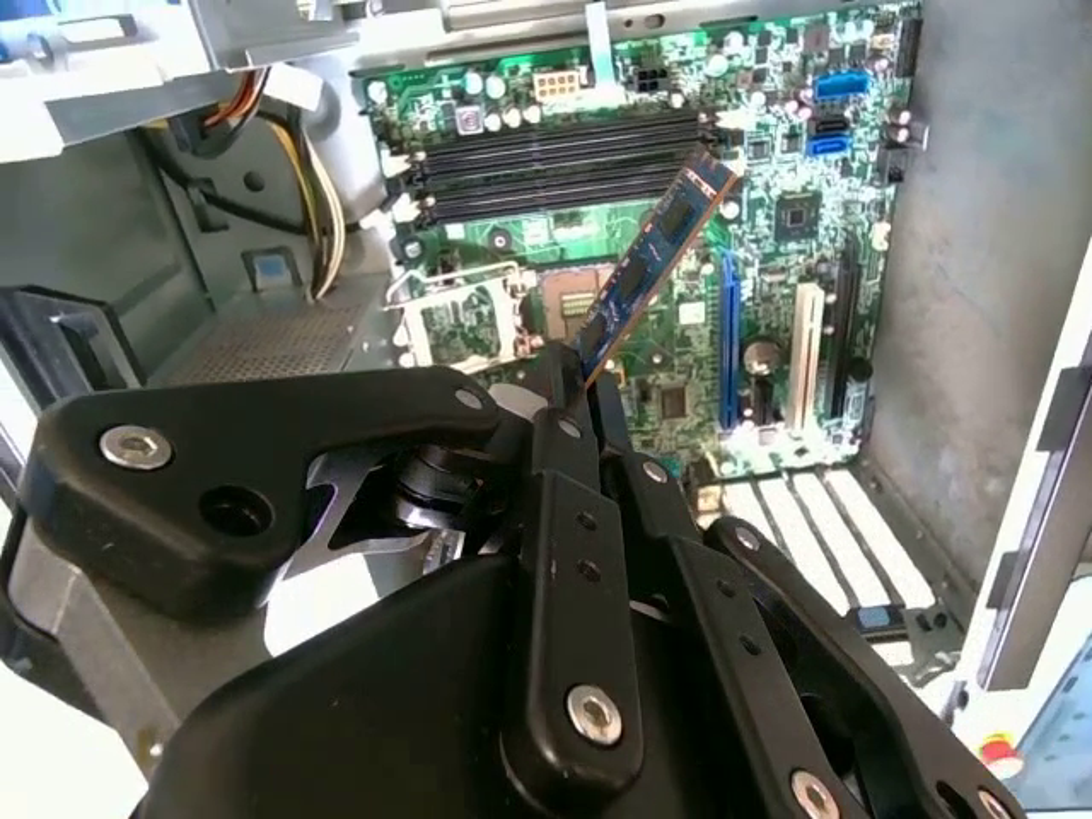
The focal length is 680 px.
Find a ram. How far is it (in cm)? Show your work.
Pixel: (657, 260)
Endpoints: (580, 353), (718, 161)
Apparent size = sqrt((718 - 580)^2 + (353 - 161)^2) = 236 px
Actual size: about 5.1 cm
Depth = focal length * actual size / apparent size = 680 * 5.1 / 236 = 14.7 cm
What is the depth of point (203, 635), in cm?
6.7
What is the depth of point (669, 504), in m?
0.114
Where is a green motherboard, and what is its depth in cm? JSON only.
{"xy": [683, 412], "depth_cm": 38.7}
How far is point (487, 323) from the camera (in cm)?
35.7
